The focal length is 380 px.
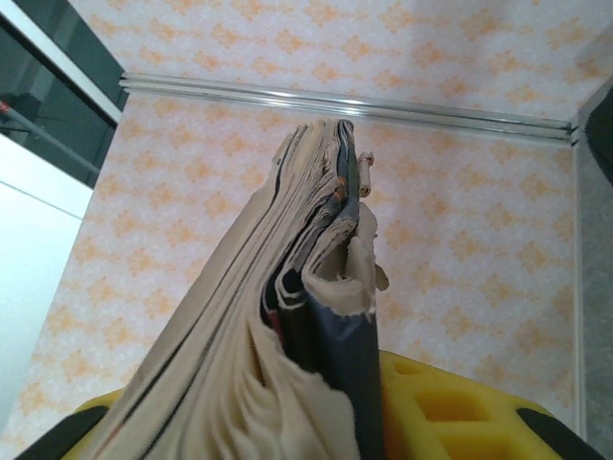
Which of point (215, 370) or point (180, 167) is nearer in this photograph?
point (215, 370)

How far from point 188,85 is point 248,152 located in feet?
0.690

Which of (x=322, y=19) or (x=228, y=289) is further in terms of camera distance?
(x=322, y=19)

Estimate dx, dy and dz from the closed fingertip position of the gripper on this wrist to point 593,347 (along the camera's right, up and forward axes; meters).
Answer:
(0.400, -0.135, 0.432)

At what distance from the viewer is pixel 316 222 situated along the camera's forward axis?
89 millimetres

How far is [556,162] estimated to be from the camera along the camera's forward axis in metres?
0.733

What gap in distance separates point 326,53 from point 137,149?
1.499ft

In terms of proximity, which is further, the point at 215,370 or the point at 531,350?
the point at 531,350

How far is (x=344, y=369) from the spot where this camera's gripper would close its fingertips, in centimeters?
2.6

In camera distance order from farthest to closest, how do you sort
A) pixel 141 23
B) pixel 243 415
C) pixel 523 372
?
pixel 141 23
pixel 523 372
pixel 243 415

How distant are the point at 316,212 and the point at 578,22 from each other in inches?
25.30

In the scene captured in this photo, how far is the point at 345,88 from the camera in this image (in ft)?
2.507

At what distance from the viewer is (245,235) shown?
8.7 cm

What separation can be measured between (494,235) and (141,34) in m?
0.784

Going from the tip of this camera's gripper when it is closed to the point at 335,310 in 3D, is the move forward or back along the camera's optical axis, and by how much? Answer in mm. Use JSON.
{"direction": "back", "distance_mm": 21}

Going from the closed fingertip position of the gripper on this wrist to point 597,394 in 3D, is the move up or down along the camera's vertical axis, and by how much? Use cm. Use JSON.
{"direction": "down", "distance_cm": 19.2}

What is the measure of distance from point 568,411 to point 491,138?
509 mm

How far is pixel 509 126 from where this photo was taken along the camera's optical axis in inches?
29.17

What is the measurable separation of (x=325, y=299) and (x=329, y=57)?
69.9 cm

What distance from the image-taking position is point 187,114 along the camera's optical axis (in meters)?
0.830

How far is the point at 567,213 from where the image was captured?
0.702 metres

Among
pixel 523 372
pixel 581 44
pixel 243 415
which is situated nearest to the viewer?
pixel 243 415

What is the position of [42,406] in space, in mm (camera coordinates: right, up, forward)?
(-497, -334, 689)

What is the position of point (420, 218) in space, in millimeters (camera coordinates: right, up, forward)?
(214, 15, 726)

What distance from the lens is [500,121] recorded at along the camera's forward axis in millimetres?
743

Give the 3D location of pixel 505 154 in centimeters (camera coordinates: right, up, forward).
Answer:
(39.1, 14.5, 74.7)

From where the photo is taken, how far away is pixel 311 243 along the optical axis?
0.085 meters
